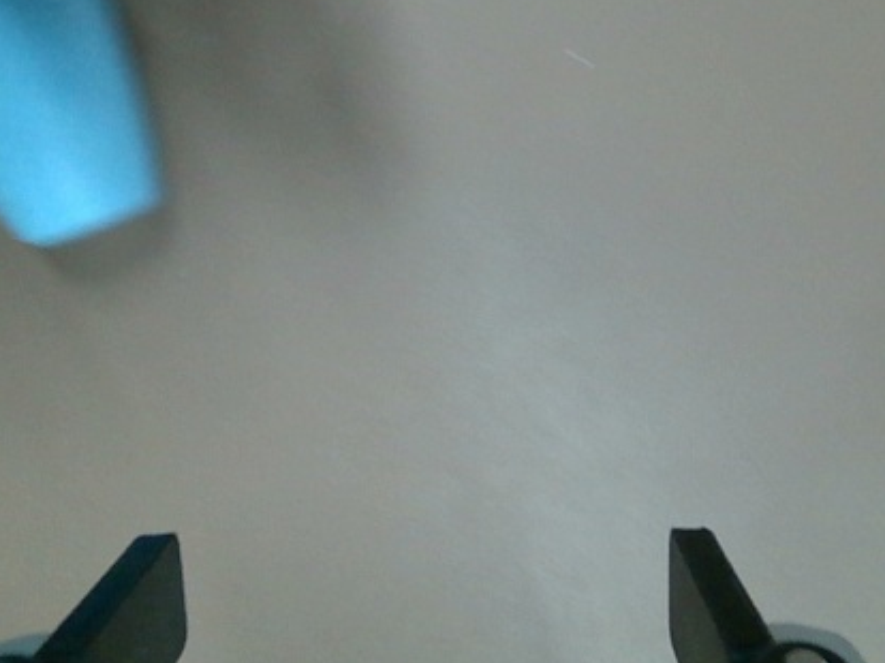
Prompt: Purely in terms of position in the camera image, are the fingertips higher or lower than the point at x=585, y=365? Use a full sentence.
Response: In the camera image, the fingertips appear lower than the point at x=585, y=365.

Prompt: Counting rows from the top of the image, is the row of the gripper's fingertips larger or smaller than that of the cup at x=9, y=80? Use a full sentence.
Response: The row number is larger for the gripper's fingertips.

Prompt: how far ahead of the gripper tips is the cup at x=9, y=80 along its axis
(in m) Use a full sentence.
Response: The cup at x=9, y=80 lies ahead of the gripper tips, along the gripper axis, by 0.130 m.

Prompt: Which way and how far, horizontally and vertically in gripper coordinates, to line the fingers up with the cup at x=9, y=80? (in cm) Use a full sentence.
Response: The sideways and vertical offset from the gripper's axis to the cup at x=9, y=80 is 14.9 cm left and 10.1 cm up.

